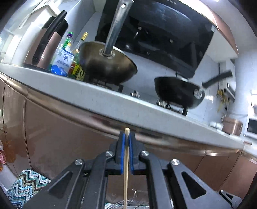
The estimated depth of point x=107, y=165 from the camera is 70 mm.
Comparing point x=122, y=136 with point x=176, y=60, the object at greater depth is point x=176, y=60.
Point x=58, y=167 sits 192 mm from the camera.
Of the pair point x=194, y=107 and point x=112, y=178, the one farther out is point x=194, y=107.
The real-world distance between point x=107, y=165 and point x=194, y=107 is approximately 556 mm.
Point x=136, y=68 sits 427 mm from the camera.
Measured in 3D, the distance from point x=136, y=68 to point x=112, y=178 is 434 mm.
